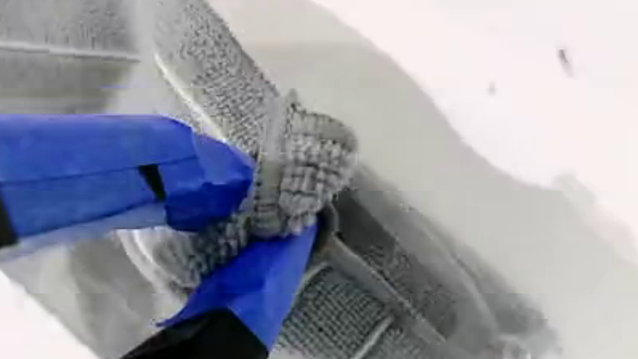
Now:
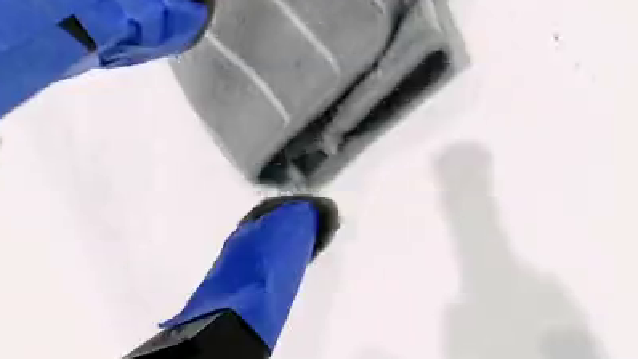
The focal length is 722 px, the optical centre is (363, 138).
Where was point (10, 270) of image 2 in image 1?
out of view
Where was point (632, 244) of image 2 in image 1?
out of view
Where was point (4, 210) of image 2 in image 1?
out of view
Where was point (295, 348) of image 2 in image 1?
out of view
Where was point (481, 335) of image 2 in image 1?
out of view
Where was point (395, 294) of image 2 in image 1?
out of view
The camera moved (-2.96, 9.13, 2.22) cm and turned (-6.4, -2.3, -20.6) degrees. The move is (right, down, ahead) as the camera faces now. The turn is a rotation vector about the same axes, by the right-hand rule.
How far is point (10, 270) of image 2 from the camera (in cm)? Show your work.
Same point in image 1: out of view, so can't triangulate
Estimated depth ≈ 35.3 cm
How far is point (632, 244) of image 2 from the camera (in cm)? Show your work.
Same point in image 1: out of view, so can't triangulate
Estimated depth ≈ 19.5 cm
